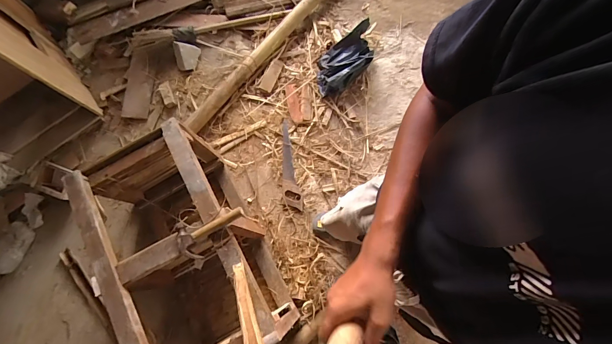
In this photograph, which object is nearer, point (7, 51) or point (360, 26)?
point (7, 51)

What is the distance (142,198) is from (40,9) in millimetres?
1139

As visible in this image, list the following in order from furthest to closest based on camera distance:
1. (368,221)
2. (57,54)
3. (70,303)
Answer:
1. (57,54)
2. (70,303)
3. (368,221)

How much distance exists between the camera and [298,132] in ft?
5.06

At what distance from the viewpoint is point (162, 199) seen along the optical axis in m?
1.38

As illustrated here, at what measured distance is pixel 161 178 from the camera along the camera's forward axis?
133.0 cm

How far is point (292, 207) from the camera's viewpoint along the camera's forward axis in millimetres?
1423

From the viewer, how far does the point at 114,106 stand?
1.62 meters

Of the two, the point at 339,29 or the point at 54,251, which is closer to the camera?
the point at 54,251

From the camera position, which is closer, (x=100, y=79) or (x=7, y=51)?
(x=7, y=51)

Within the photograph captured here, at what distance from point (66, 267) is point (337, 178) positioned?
1.25m

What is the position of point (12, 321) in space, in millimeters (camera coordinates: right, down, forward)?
(-1230, 624, 1359)

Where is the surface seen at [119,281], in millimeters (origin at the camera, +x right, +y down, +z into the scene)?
(-550, 323, 960)

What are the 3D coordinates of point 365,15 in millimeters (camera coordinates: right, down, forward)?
(317, -829, 1725)

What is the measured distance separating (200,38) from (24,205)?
1127mm

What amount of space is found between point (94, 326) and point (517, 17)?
5.577 ft

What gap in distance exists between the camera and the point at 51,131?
1524 mm

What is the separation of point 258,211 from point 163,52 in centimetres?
92.0

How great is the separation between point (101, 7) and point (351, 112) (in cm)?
135.9

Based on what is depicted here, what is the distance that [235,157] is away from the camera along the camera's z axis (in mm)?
1509

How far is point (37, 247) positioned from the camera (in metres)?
1.44

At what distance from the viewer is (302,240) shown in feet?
4.55

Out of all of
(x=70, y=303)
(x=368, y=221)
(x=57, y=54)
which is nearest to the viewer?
(x=368, y=221)
